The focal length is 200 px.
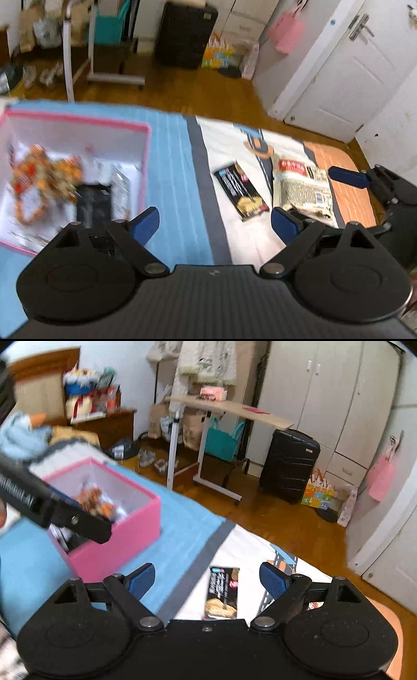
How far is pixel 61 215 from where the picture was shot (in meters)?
0.247

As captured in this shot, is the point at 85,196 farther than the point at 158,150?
No

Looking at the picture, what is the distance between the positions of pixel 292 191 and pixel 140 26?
153.6 cm

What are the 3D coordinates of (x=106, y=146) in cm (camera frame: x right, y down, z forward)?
(-17.4, -3.8, 31.1)

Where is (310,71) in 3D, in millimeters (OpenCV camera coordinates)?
(660, -633, 1075)

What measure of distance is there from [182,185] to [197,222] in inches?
2.96

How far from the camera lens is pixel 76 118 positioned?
253mm

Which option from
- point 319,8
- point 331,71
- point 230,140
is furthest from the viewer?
point 331,71

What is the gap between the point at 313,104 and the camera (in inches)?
50.94

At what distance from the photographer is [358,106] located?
127.5 centimetres

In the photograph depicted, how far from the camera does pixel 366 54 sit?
87.6 centimetres

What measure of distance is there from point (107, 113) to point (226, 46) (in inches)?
55.06

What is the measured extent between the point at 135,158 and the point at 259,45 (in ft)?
5.423

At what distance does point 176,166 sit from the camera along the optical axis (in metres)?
0.392

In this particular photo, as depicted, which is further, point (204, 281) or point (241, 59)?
point (241, 59)

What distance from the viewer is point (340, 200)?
18.67 inches

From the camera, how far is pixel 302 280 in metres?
0.051

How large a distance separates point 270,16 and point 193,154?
5.285 ft

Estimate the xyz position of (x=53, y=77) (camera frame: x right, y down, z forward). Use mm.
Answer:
(-992, -568, 903)

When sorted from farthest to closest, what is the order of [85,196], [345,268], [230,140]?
1. [230,140]
2. [85,196]
3. [345,268]

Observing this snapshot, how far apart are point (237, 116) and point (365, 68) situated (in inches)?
41.02

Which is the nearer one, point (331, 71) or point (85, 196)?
point (85, 196)

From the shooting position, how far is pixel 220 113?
126.6 centimetres
